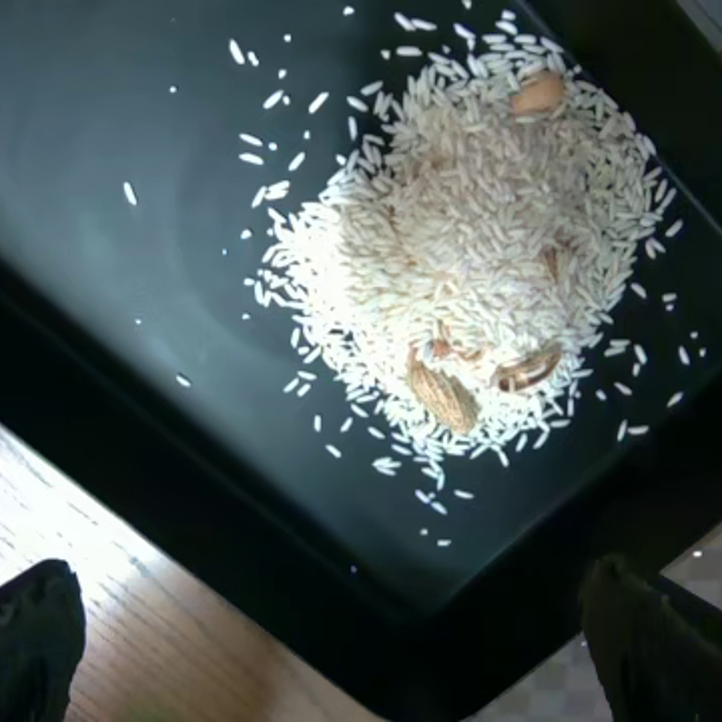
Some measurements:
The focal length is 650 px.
How far left or right of the fingertips is the black tray at x=418, y=638 (centimeters)? -> 3.3 cm to the right.
How far forward along the gripper's axis does the black tray at x=418, y=638 sit relative to the gripper's fingertips (centimeters)? -> About 9.4 cm.
How much up-down offset separates the black tray at x=418, y=638 from the TCP's approach line in the tool frame (centimeters)? -> 11.8 cm down.
